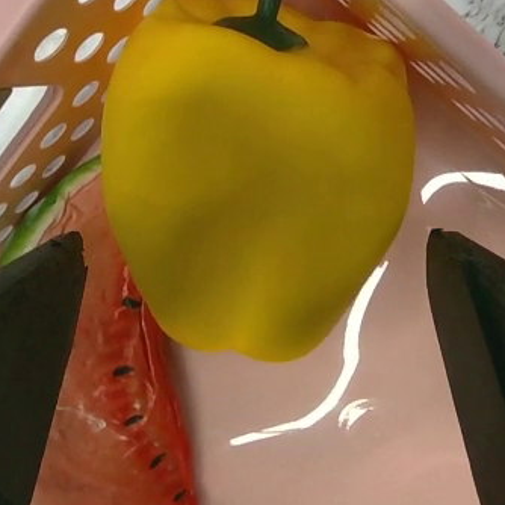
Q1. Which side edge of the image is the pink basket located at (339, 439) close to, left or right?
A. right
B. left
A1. A

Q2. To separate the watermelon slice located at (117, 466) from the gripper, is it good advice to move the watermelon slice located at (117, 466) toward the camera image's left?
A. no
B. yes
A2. B

